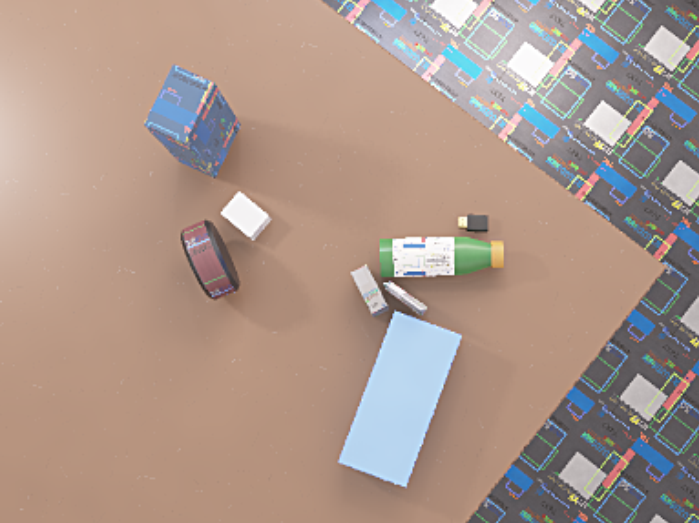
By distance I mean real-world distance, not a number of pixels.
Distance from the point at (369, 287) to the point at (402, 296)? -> 4.5 cm
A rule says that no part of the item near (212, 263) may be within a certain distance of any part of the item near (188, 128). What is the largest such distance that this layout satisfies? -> 5.7 cm
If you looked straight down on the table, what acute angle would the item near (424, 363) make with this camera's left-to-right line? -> 69°
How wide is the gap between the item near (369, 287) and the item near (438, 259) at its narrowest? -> 0.9 cm
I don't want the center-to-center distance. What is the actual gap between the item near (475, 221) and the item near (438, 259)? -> 1.2 cm
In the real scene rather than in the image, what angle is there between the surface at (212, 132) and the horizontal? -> 90°
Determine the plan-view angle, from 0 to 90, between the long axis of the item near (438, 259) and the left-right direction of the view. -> 1°
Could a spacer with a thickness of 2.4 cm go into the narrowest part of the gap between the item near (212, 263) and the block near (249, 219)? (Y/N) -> N
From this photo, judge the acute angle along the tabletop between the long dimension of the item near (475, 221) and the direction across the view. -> 4°
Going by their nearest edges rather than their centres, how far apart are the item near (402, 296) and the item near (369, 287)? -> 0.7 cm
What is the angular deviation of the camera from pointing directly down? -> 10°
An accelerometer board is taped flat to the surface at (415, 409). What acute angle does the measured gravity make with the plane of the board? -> 90°
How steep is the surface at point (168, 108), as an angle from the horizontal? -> 0°
